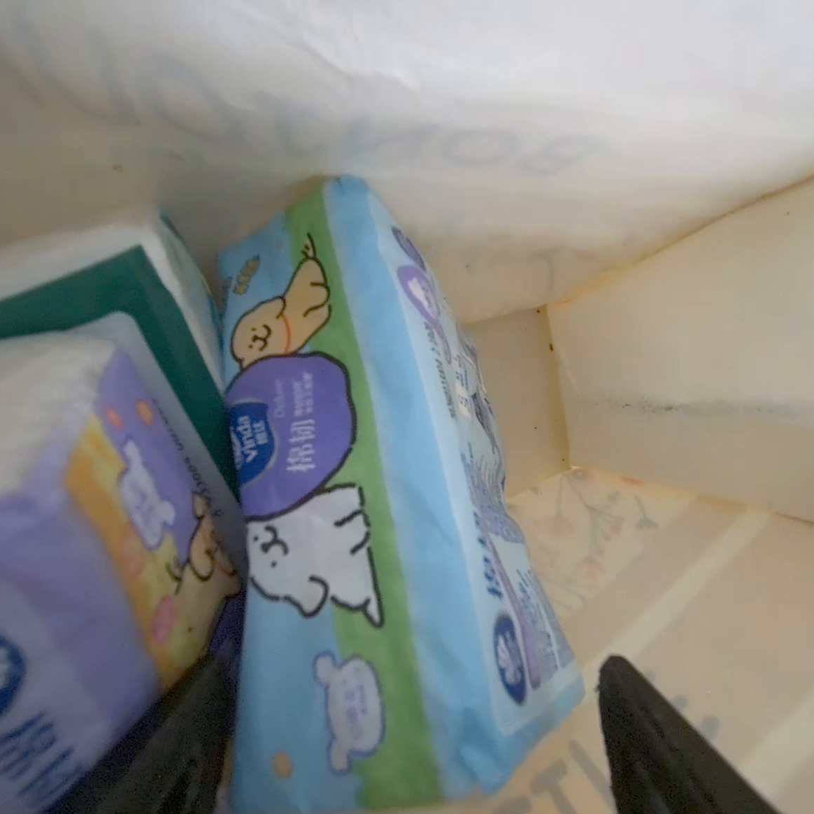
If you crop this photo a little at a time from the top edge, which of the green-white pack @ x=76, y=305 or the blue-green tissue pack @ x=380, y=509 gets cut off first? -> the green-white pack
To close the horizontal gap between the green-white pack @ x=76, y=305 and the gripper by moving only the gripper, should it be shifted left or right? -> left
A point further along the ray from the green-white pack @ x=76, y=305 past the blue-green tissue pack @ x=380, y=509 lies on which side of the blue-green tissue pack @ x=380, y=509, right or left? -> right
